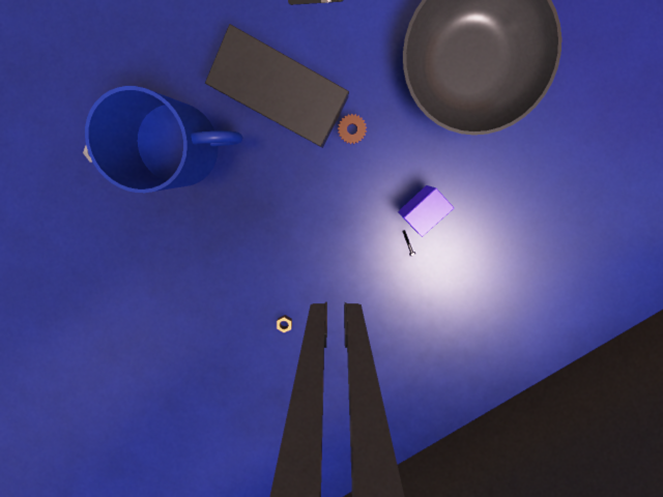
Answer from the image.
I need to center on the bolt near (408, 243). Shift left or right? Tell me briefly.
Answer: From what I can see, right.
I need to center on the box near (277, 86). Shift left or right? Tell me briefly.
Answer: From what I can see, left.
I need to center on the nut near (284, 327). Shift left or right? Tell me briefly.
Answer: From what I can see, left.
I need to center on the mug near (151, 140). Shift left or right? Tell me briefly.
Answer: From what I can see, left.
I need to center on pixel (173, 403). Shift left or right? Tell me briefly.
Answer: From what I can see, left.
I need to center on the gear near (357, 123). Shift left or right? Tell me briefly.
Answer: From what I can see, right.
